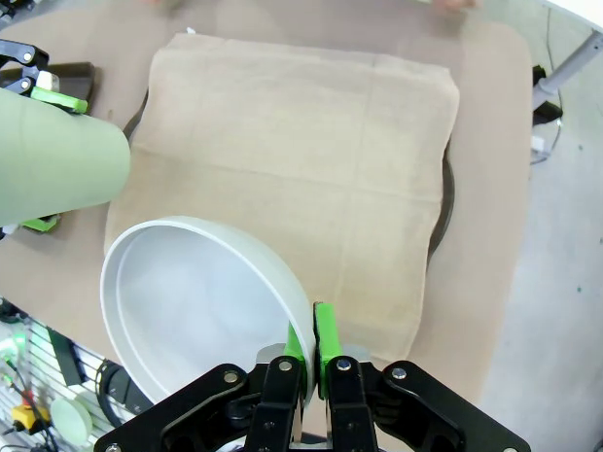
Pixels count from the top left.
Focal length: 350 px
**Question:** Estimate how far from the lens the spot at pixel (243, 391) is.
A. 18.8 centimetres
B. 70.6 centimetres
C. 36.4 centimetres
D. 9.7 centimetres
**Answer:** D. 9.7 centimetres

